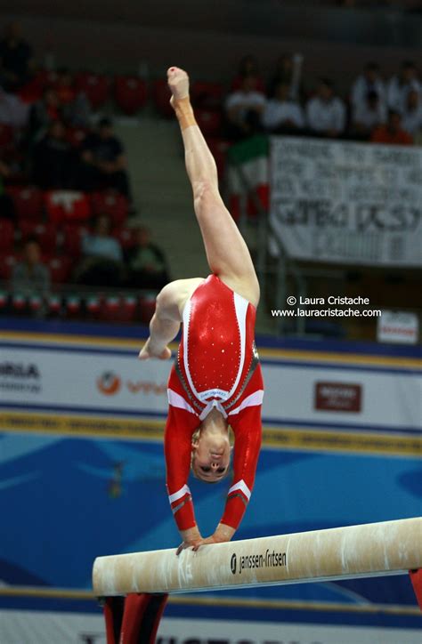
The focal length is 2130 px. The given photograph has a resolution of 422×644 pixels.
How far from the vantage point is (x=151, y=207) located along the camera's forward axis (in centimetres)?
1977

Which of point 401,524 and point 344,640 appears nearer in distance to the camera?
point 401,524

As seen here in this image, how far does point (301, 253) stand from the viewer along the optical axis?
60.2 ft

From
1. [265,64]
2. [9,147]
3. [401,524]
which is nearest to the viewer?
[401,524]

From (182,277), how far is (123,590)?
904cm

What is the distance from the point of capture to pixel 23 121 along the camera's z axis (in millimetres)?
21547

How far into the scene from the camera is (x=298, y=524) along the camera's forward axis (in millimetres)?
17187

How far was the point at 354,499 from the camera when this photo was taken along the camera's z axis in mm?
17484

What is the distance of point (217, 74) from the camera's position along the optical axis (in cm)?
2684

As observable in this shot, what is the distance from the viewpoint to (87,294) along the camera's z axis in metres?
16.5

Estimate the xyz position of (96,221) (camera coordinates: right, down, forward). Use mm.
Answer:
(-1000, -883, 18578)

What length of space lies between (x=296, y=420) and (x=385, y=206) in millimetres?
2404

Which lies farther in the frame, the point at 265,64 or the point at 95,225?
the point at 265,64

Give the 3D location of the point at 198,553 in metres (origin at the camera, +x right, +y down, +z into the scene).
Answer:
(-0.05, 0.96, 8.80)

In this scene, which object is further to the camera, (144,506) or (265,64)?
(265,64)

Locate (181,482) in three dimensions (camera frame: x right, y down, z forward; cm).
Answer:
(-13, 69, 915)

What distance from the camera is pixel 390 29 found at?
27.9 meters

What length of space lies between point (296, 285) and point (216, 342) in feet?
24.3

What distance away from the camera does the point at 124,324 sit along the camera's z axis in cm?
1698

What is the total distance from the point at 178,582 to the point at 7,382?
7.93m

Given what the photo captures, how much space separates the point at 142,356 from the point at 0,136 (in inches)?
391

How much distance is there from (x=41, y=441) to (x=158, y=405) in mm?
1012

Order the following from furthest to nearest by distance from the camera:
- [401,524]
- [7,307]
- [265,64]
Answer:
[265,64] > [7,307] > [401,524]
